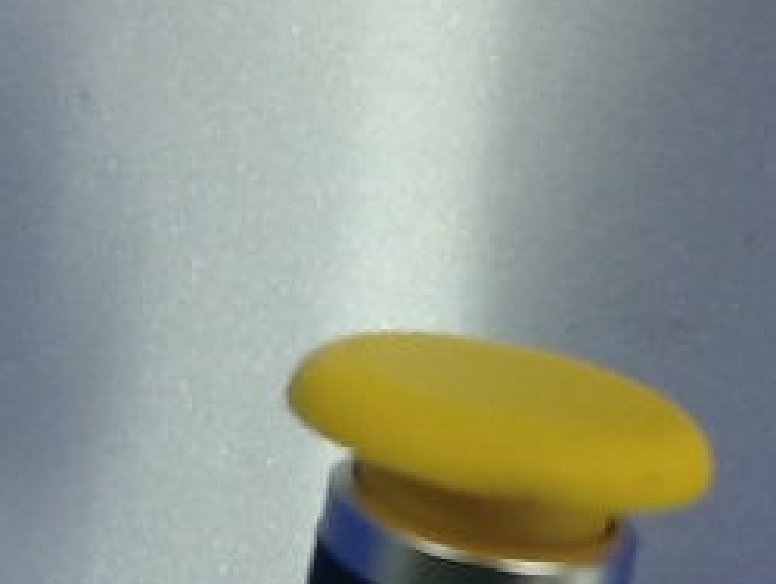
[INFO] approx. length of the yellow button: 4 centimeters
